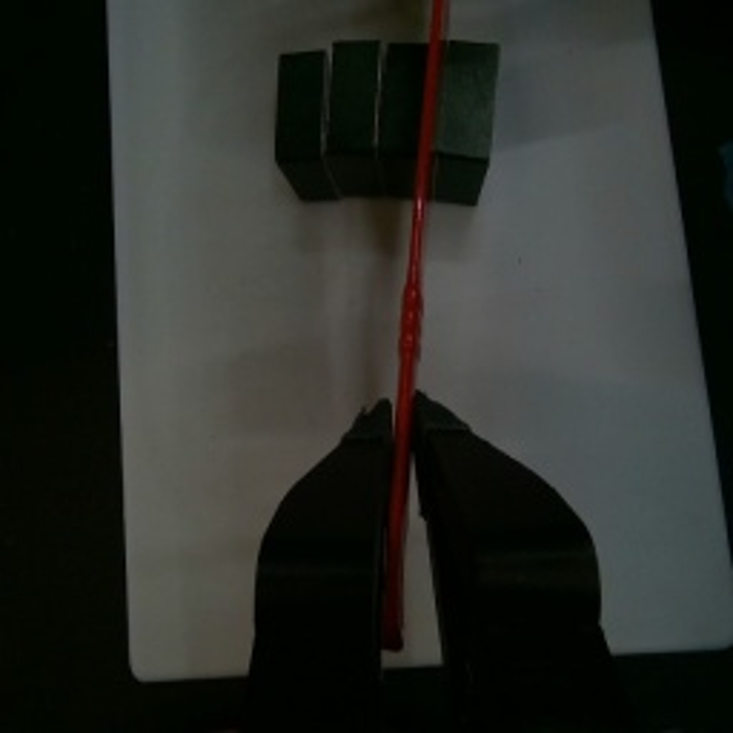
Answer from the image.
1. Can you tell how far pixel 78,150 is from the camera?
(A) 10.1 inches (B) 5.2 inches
(A)
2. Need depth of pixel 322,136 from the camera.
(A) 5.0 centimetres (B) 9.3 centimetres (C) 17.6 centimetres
(C)
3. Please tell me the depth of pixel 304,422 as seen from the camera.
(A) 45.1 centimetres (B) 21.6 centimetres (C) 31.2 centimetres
(B)
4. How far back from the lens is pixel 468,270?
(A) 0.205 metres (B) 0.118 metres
(A)
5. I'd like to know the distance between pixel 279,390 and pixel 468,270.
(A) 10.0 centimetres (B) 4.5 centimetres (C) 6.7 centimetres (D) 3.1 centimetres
(A)
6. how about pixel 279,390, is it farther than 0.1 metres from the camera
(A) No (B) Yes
(B)
